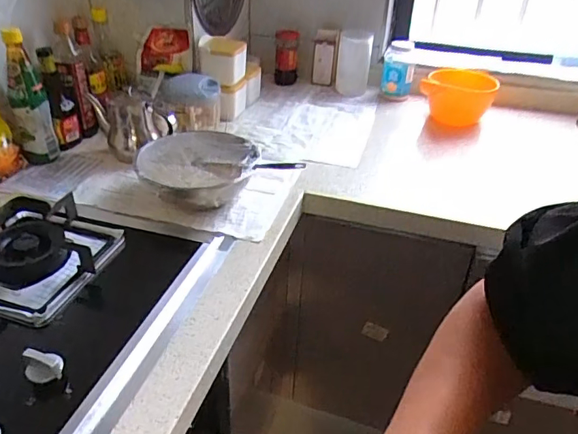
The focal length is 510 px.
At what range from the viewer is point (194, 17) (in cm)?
106.4

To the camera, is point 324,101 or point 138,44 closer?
point 138,44

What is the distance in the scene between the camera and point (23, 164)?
3.176ft

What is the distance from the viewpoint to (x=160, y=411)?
0.551 metres

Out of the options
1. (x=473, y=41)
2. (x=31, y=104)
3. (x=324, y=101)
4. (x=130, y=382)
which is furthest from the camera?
(x=473, y=41)

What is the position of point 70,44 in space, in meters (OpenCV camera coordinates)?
(-0.439, -0.348, 0.991)

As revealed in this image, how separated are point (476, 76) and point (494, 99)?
0.070 meters

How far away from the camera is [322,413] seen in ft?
4.520

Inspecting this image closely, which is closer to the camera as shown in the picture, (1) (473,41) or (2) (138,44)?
(2) (138,44)

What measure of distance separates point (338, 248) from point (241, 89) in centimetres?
42.0

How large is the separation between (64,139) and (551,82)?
3.863 feet

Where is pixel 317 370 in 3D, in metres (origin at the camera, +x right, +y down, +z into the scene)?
(0.074, 0.403, 1.341)

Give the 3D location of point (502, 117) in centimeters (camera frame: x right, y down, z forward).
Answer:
(53.3, -25.0, 131.0)

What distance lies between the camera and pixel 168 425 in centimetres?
54.1

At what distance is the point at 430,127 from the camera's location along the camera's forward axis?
1.171 m

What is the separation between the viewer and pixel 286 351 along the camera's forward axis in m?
1.293

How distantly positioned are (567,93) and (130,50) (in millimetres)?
1084

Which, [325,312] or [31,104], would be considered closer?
[31,104]

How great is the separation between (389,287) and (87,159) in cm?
72.3

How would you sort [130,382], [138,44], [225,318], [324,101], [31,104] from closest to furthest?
[130,382] < [225,318] < [31,104] < [138,44] < [324,101]

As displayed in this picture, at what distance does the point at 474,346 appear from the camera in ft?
1.216

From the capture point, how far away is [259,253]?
0.788m

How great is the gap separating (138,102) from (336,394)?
2.998 ft
